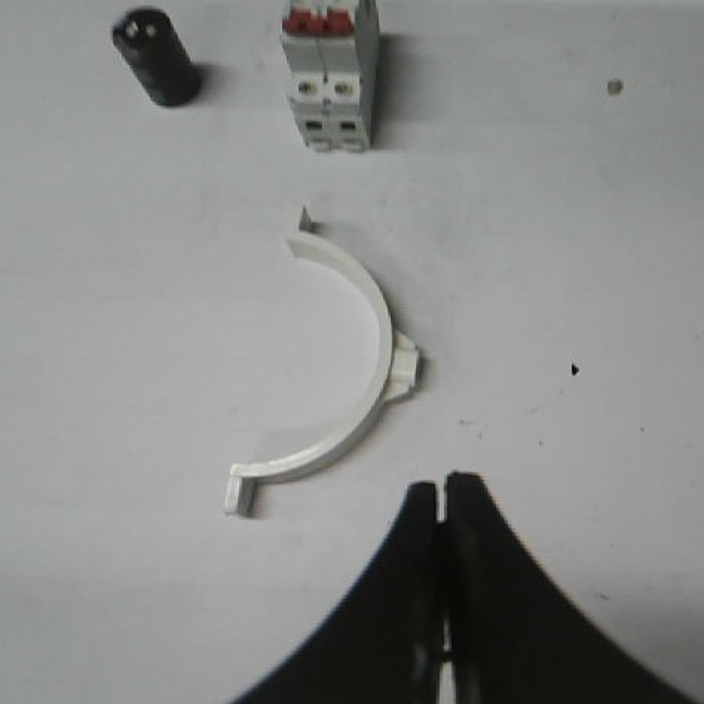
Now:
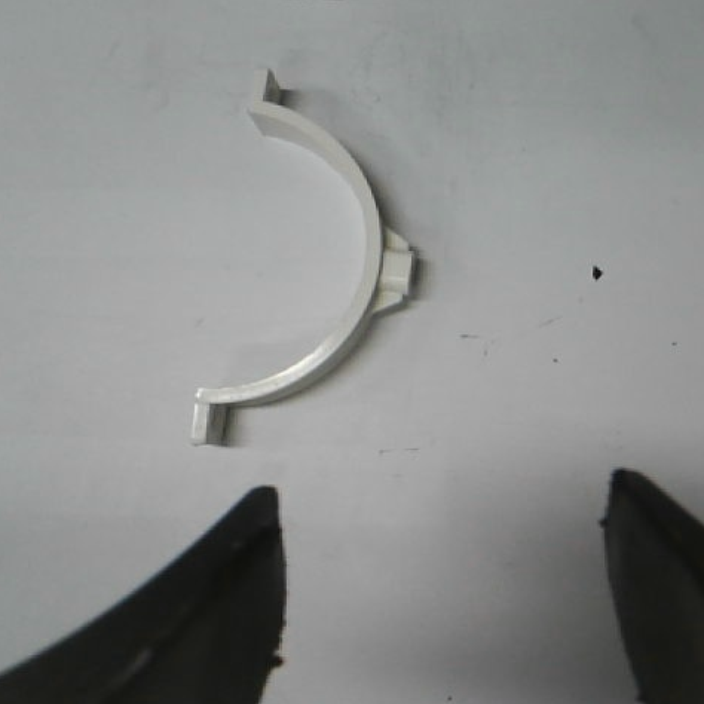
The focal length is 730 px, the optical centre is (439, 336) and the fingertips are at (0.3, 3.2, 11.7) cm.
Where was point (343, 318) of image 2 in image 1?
[359, 405]
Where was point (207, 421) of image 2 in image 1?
[238, 492]
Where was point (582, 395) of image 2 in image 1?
[564, 474]
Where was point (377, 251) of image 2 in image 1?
[389, 350]
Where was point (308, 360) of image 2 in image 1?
[328, 440]
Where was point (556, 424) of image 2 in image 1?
[541, 498]
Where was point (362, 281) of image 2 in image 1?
[375, 374]
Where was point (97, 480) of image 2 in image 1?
[137, 548]
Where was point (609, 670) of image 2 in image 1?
out of view
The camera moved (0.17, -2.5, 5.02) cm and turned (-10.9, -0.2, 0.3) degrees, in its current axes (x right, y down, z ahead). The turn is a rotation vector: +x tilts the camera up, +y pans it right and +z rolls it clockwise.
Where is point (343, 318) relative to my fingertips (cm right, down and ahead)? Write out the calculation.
Match in image 1: (359, 405)
Lens distortion: small
Without the rotation = (359, 405) rotated by (10.9, 0.2, -0.3) degrees = (362, 266)
Parallax in y = 266 - 318 = -52 px
Pixels from centre = 266 - 336 = -70 px
Depth = (focal length × move down - pixels from centre × move ahead) / parallax = (730 × (-2.5) - (-70) × 5.02) / (-52) = (-1825 - (-351.4)) / (-52) = -1473.6 / (-52) = 28.3 cm
Right of the camera = (x - centre x) × depth / focal length = (343 - 439) × 28.3 / 730 = -3.7 cm
Down from the camera = (y - centre y) × depth / focal length = (318 - 336) × 28.3 / 730 = -0.7 cm
From the fingertips = (right, down, depth) - fingertips = (-3.7, -0.7, 28.3) - (0.3, 3.2, 11.7) = (-4.0, -3.9, 16.6) cm
Between the fingers? no
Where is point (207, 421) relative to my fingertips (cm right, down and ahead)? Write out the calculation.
Match in image 1: (238, 492)
Lens distortion: small
Without the rotation = (238, 492) rotated by (10.9, 0.2, -0.3) degrees = (246, 352)
Parallax in y = 352 - 421 = -69 px
Pixels from centre = 352 - 336 = 16 px
Depth = (focal length × move down - pixels from centre × move ahead) / parallax = (730 × (-2.5) - 16 × 5.02) / (-69) = (-1825 - 80.32) / (-69) = -1905.32 / (-69) = 27.6 cm
Right of the camera = (x - centre x) × depth / focal length = (207 - 439) × 27.6 / 730 = -8.8 cm
Down from the camera = (y - centre y) × depth / focal length = (421 - 336) × 27.6 / 730 = 3.2 cm
From the fingertips = (right, down, depth) - fingertips = (-8.8, 3.2, 27.6) - (0.3, 3.2, 11.7) = (-9.1, 0.0, 15.9) cm
Between the fingers? no
